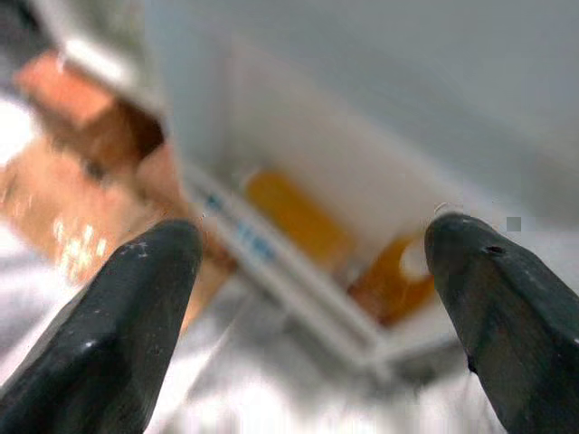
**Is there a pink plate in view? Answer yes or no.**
No

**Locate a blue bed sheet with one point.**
Blue bed sheet not visible

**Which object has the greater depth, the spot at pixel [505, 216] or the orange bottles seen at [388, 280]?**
The orange bottles seen at [388, 280]

